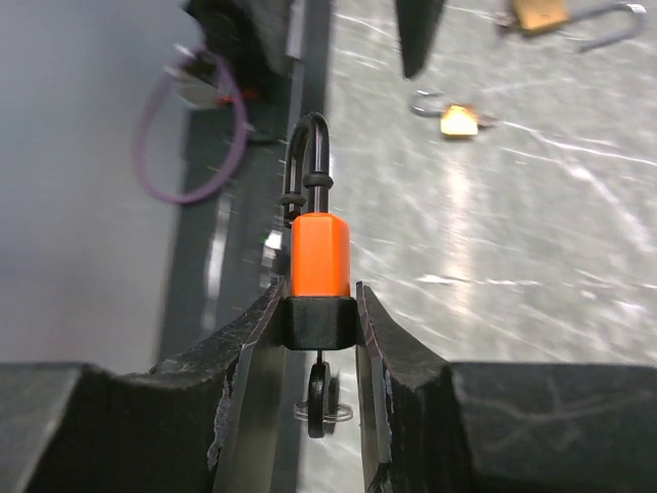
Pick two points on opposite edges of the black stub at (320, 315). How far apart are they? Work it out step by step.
Physical size ≈ 1.6 cm
Opposite edges: (320, 297), (320, 350)
Size in pixels = 350 − 297 = 53 px
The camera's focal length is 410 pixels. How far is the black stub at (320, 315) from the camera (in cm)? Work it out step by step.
Distance from the camera = focal length × physical size ÷ size in pixels = 410 × 1.6 ÷ 53 = 12.4 cm
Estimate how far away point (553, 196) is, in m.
0.396
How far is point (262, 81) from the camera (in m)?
0.464
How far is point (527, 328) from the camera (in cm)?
36.5
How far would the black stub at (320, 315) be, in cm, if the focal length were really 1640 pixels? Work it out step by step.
Distance from the camera = focal length × physical size ÷ size in pixels = 1640 × 1.6 ÷ 53 = 49.5 cm
